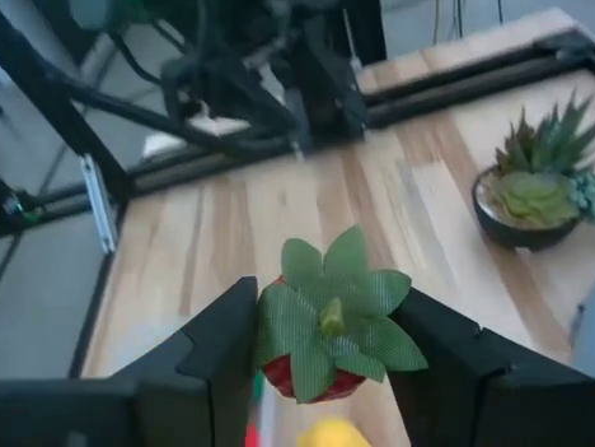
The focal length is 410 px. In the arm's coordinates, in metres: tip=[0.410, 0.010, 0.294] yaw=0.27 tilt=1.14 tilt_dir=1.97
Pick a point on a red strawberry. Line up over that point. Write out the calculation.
Red strawberry: at (322, 331)
Where the gripper would land: (317, 291)
Error right in the image: about 0.003 m
Error up in the image: about -0.019 m
Image right, in the arm's axes = (cos(yaw), sin(yaw)) = (cos(0.27), sin(0.27)) = (0.964, 0.267)
Image up, in the arm's axes = (-sin(yaw), cos(yaw)) = (-0.267, 0.964)
Move = error right * image right + error up * image up = 0.003 * (0.964, 0.267) + (-0.019) * (-0.267, 0.964) = (0.008, -0.018) m
New position = tip + move = (0.410, 0.010) + (0.008, -0.018) = (0.418, -0.008) m
Length of the move = sqrt(0.008^2 + (-0.018)^2) = 0.01970 m
Lined up before moving (within 0.02 m)? 0.01970 < 0.02, so yes
